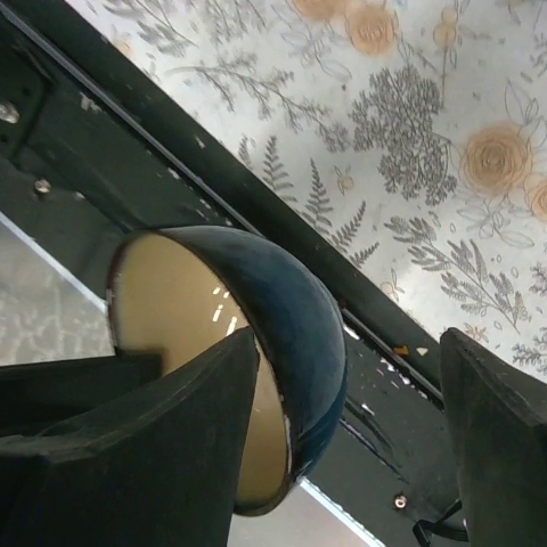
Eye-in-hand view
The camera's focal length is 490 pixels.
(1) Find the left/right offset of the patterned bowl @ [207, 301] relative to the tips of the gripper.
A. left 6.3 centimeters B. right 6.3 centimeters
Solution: A.
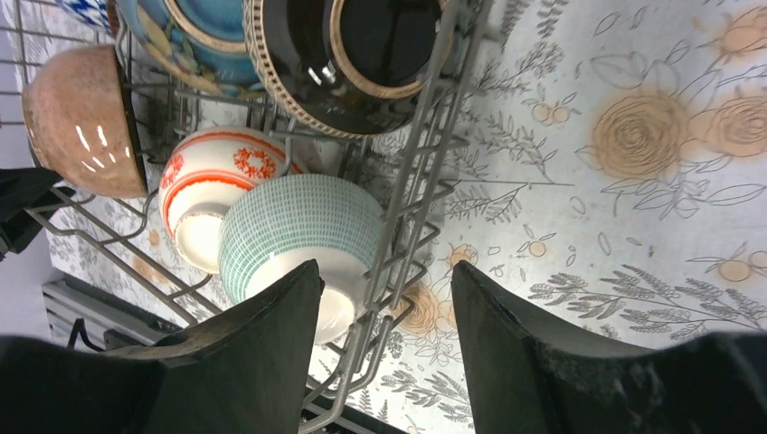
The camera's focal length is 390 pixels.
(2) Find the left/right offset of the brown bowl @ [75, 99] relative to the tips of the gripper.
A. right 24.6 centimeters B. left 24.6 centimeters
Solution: B.
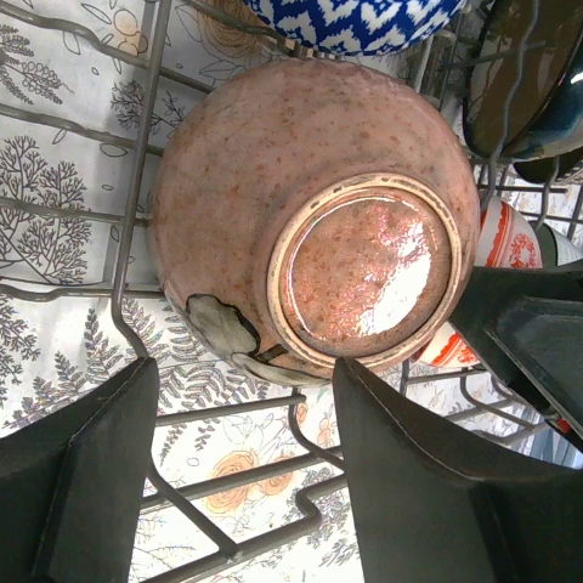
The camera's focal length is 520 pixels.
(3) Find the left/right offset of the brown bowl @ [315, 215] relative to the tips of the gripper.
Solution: right 2.0 centimeters
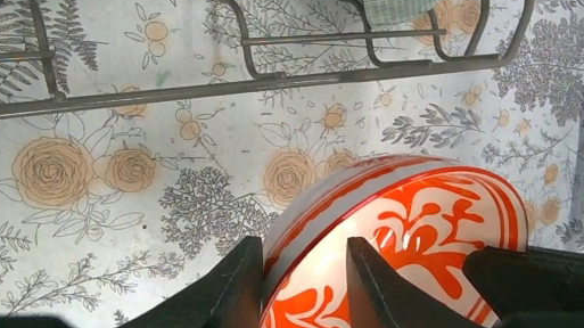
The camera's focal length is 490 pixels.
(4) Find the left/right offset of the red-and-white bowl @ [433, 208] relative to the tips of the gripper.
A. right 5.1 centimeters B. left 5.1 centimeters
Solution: A.
